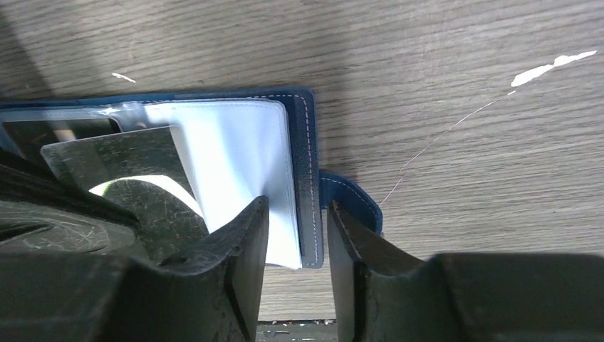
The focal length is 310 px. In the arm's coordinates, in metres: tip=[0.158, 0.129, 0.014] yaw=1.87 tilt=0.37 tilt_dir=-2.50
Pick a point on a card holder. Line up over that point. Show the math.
Card holder: pixel (321, 187)
Going straight down, the gripper lands at: (298, 203)
Gap right in the image ≈ 0.011 m
Gap up in the image ≈ 0.009 m
Image right, in the arm's axes = (cos(yaw), sin(yaw)) = (cos(1.87), sin(1.87)) = (-0.295, 0.956)
Image up, in the arm's axes = (-sin(yaw), cos(yaw)) = (-0.956, -0.295)
Move = gap right × image right + gap up × image up = 0.011 × (-0.295, 0.956) + 0.009 × (-0.956, -0.295) = (-0.012, 0.008) m
New position = tip + move = (0.158, 0.129) + (-0.012, 0.008) = (0.146, 0.137) m
Distance to move = √((-0.012)² + 0.008²) = 0.014 m
Already lined up (within 0.02 m)? 0.014 < 0.02, so yes
